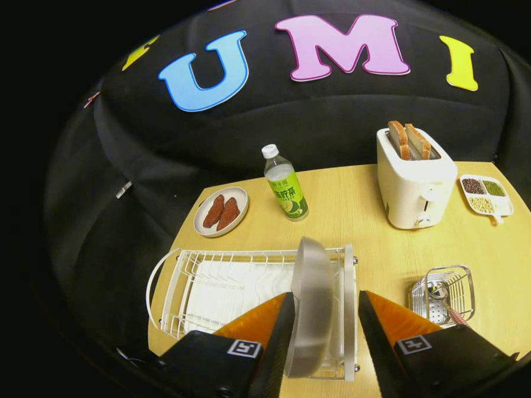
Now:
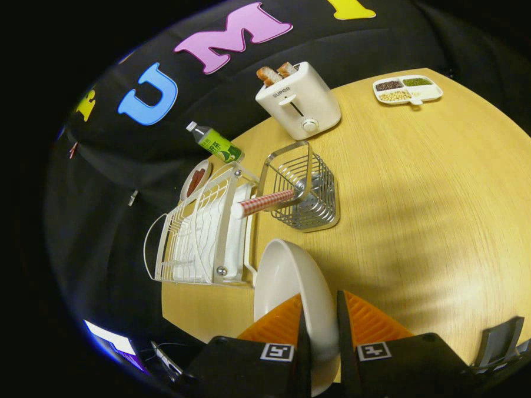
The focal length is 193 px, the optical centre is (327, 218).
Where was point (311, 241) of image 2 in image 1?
hidden
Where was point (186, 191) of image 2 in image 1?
[203, 217]
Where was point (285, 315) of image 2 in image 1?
on the gripper
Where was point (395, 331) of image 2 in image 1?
on the gripper
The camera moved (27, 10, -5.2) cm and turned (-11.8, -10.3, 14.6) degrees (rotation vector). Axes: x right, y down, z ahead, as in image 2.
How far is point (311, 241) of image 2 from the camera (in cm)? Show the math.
In image 1: hidden, so can't triangulate
Depth: about 28.7 cm
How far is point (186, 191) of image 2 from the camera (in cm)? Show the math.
In image 1: (203, 217)
Lens distortion: too large to triangulate
Depth: about 63.3 cm
